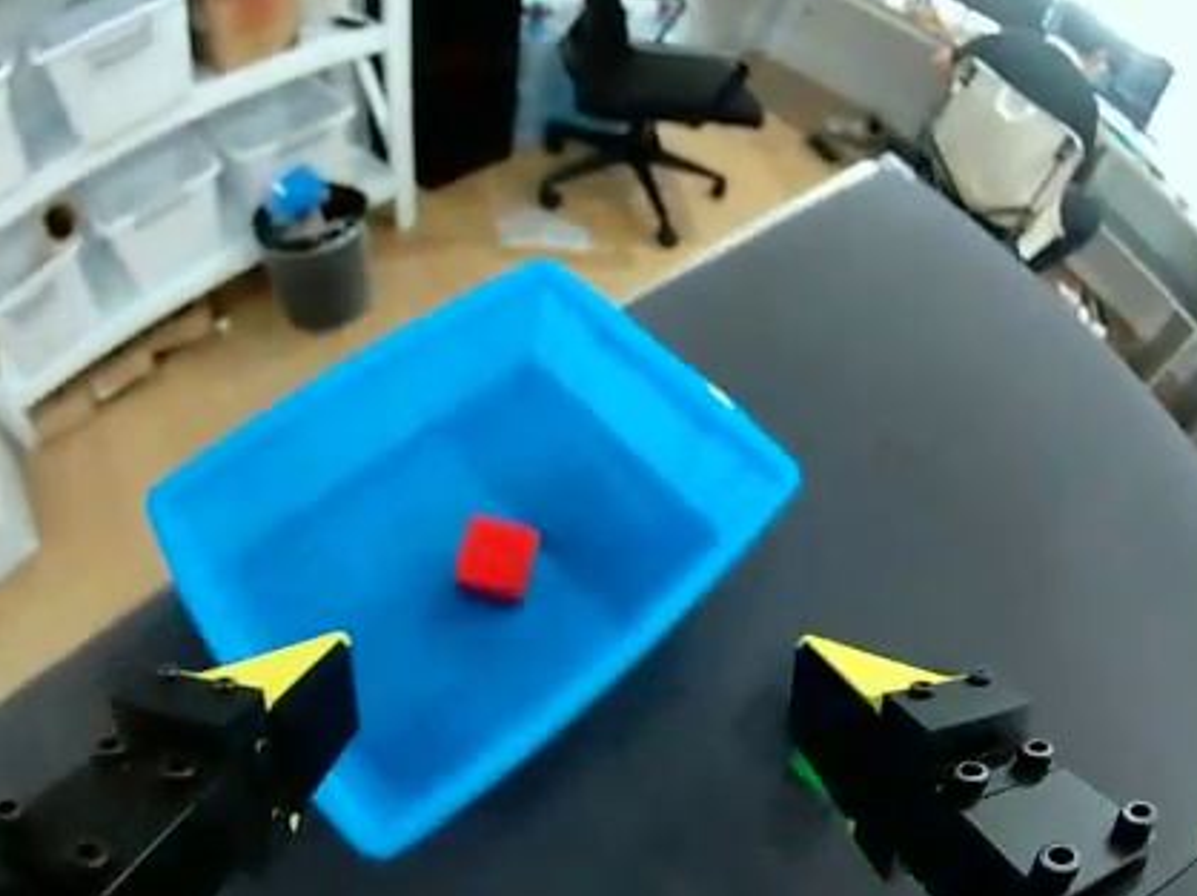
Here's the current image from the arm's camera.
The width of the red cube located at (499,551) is 30 mm.
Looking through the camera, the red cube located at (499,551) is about 253 mm away.
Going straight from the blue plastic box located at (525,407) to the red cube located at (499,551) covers 101 mm.
